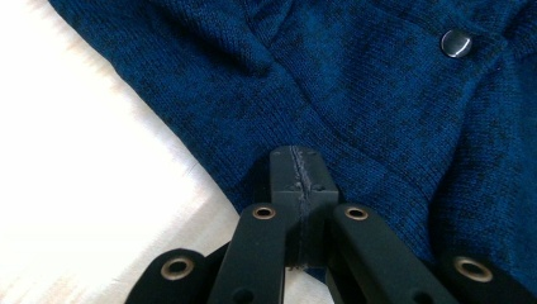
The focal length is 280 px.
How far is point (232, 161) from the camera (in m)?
0.098
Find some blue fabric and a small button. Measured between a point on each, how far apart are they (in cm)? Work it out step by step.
Blue fabric: at (323, 75), depth ~ 12.1 cm
Small button: at (455, 43), depth ~ 13.3 cm
Gap across the image ~ 7.0 cm
Depth gap = 13.3 - 12.1 = 1.2 cm
Total distance = sqrt(gap across the image**2 + depth gap**2) = sqrt(7.0**2 + 1.2**2) = 7.1 cm
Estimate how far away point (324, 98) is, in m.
0.117
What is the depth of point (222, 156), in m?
0.097
